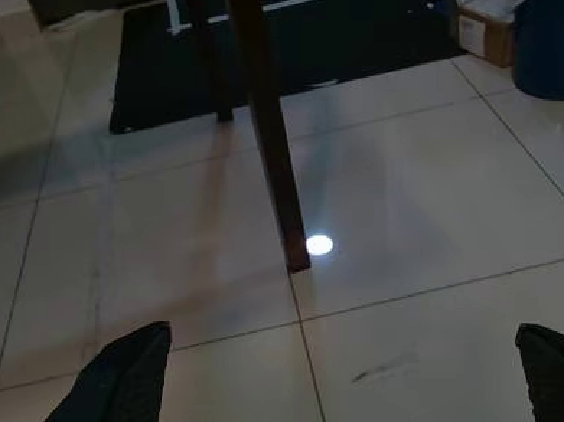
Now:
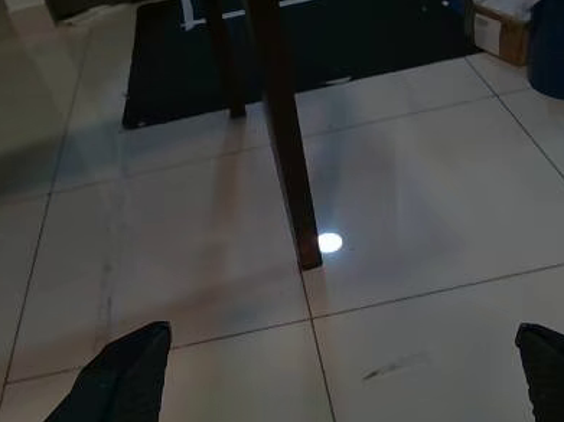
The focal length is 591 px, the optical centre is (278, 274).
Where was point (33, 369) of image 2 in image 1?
[22, 376]
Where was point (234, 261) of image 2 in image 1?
[223, 265]
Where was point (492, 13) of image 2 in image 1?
[476, 15]
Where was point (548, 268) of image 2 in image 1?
[535, 267]
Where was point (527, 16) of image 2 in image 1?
[510, 18]
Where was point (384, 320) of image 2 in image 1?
[373, 321]
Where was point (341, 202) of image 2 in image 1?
[329, 205]
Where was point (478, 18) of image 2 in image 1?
[462, 20]
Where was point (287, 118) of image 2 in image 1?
[273, 121]
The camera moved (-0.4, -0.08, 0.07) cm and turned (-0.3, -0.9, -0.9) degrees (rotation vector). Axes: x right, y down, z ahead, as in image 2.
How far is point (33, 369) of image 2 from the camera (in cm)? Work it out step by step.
Match in image 1: (22, 376)
Lens distortion: small
Without the rotation = (22, 376) rotated by (0.3, 0.9, 0.9) degrees = (32, 368)
Disparity in x = 32 − 33 = -1 px, too small to triangulate
Depth ≈ 105.4 cm
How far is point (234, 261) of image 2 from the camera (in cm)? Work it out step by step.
Match in image 1: (223, 265)
Lens distortion: small
Without the rotation = (223, 265) rotated by (0.3, 0.9, 0.9) degrees = (233, 261)
Disparity in x = 233 − 234 = -1 px, too small to triangulate
Depth ≈ 113.9 cm
